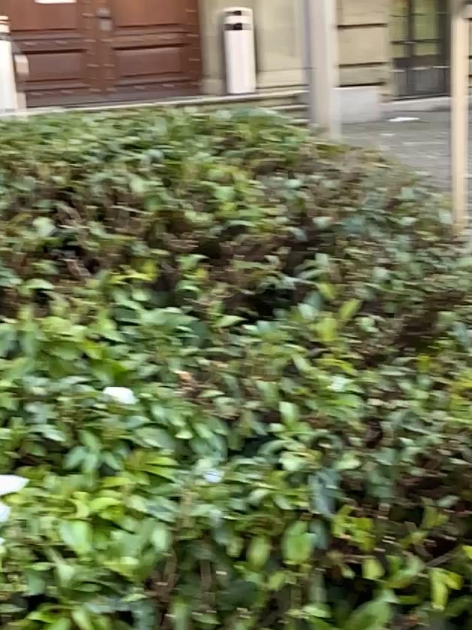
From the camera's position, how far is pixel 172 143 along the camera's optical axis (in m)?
3.59

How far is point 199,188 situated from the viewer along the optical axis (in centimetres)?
329

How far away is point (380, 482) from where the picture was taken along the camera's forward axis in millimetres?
2446

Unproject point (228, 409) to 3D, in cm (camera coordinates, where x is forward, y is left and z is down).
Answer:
(252, 2, 20)

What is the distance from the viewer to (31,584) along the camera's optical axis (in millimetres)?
2202

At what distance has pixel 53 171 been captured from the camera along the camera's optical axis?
10.7 feet

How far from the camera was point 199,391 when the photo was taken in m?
2.58

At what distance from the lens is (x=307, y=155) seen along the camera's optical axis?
3.66m

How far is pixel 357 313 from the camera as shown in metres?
2.91

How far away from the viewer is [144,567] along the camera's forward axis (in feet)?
7.34
